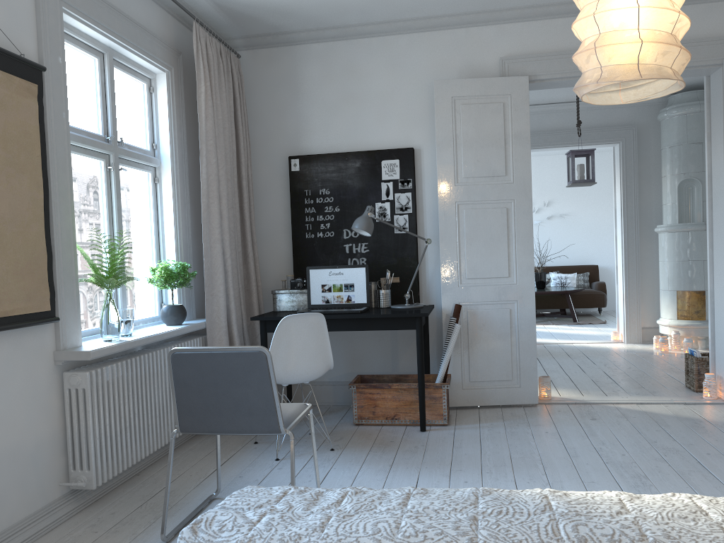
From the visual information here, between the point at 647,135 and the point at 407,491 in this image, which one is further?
the point at 647,135

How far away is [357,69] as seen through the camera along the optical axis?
15.4ft

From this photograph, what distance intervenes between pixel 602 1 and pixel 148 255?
9.87 ft

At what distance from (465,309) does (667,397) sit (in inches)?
63.6

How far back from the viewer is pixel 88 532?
2.66 m

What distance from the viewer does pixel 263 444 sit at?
3.85 metres

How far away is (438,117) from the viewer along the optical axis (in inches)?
174

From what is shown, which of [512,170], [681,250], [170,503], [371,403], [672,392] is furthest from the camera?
[681,250]

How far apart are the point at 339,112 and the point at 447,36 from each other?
0.96 m

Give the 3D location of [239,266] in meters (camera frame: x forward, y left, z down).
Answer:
(4.39, 0.86, -0.11)

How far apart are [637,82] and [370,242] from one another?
274cm

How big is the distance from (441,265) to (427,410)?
104 cm

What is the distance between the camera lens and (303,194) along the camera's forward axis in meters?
4.74

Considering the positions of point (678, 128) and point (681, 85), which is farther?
point (678, 128)

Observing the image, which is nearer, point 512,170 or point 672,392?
point 512,170

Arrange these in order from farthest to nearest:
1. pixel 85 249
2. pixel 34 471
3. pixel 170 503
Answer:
1. pixel 85 249
2. pixel 170 503
3. pixel 34 471

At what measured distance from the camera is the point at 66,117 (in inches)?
116

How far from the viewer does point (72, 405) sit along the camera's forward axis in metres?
2.86

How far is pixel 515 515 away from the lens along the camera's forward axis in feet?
3.94

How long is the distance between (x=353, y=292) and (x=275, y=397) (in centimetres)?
200

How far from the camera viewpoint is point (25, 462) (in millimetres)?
2641

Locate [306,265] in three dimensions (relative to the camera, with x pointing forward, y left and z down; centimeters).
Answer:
(476, 42, -13)

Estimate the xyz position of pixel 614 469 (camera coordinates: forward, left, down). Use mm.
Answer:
(3156, -1273, 941)
